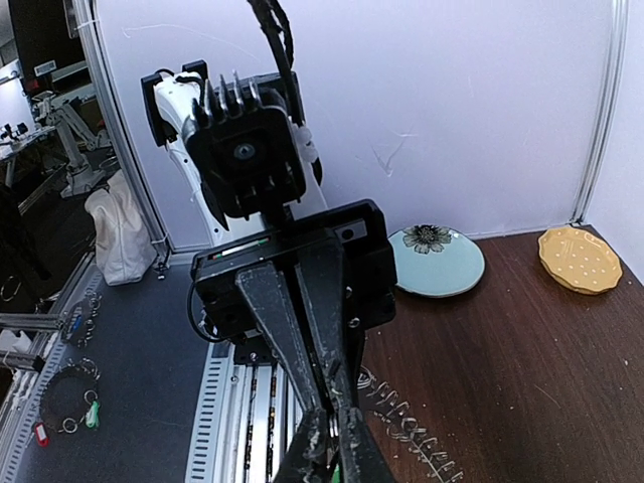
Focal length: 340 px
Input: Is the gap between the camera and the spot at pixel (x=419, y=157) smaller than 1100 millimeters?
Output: yes
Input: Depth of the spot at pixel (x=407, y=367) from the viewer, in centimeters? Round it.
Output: 46 centimeters or so.
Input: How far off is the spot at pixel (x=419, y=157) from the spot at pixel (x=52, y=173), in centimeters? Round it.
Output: Close to 423 centimeters.
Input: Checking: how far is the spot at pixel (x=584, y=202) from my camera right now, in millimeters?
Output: Roughly 684 millimeters from the viewpoint.
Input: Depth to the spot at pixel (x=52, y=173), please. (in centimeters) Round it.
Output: Approximately 308 centimeters.
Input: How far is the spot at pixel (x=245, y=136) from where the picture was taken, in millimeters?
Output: It's roughly 105 millimeters from the lens.
